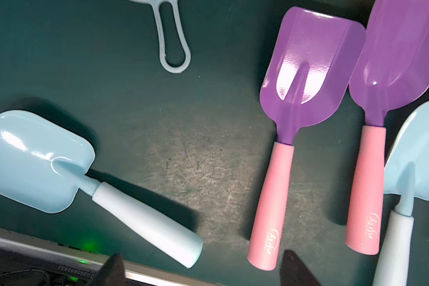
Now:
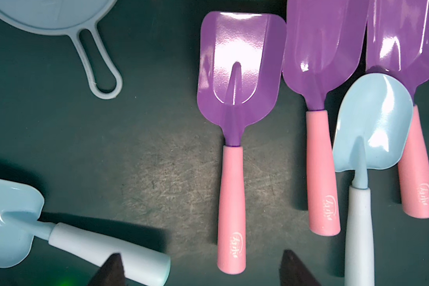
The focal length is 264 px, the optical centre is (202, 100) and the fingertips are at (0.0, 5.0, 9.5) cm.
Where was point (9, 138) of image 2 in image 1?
[74, 91]
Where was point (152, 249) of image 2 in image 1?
[186, 228]
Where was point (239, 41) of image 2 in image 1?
[313, 41]
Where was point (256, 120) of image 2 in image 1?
[313, 123]
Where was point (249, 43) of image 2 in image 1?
[323, 45]
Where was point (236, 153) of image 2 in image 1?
[287, 151]
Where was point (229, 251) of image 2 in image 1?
[263, 246]
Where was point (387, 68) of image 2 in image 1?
out of view
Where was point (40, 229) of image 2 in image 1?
[86, 184]
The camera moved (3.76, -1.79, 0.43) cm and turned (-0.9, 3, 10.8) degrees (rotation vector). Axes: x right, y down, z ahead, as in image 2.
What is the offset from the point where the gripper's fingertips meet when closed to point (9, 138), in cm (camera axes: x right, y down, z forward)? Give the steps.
Same point in image 1: (74, 91)
Lens distortion: small
With the camera's turn undone = (74, 91) rotated by (0.9, -3, -10.8) degrees = (57, 113)
Parallax in x = 57 - 9 = 48 px
Pixels from centre = 57 - 202 = -145 px
Depth = (focal length * move right - pixels from centre * move ahead) / parallax = (264 * 3.76 - (-145) * 0.43) / 48 = (992.64 - (-62.35)) / 48 = 1054.99 / 48 = 22.0 cm
Right of the camera ≈ -16.1 cm
Down from the camera ≈ 3.0 cm
Offset = (right, down, depth) - fingertips = (-16.1, 3.0, 22.0) - (0.0, 5.0, 9.5) = (-16.1, -2.0, 12.5) cm
Between the fingers? no
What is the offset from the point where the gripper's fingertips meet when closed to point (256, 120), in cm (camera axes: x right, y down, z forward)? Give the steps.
Same point in image 1: (313, 123)
Lens distortion: small
With the camera's turn undone = (313, 123) rotated by (0.9, -3, -10.8) degrees = (299, 99)
Parallax in x = 299 - 256 = 43 px
Pixels from centre = 299 - 202 = 97 px
Depth = (focal length * move right - pixels from centre * move ahead) / parallax = (264 * 3.76 - 97 * 0.43) / 43 = (992.64 - 41.71) / 43 = 950.93 / 43 = 22.1 cm
Right of the camera = (x - centre x) * depth / focal length = (256 - 202) * 22.1 / 264 = 4.5 cm
Down from the camera = (y - centre y) * depth / focal length = (120 - 100) * 22.1 / 264 = 1.7 cm
Offset = (right, down, depth) - fingertips = (4.5, 1.7, 22.1) - (0.0, 5.0, 9.5) = (4.5, -3.3, 12.6) cm
Between the fingers? no
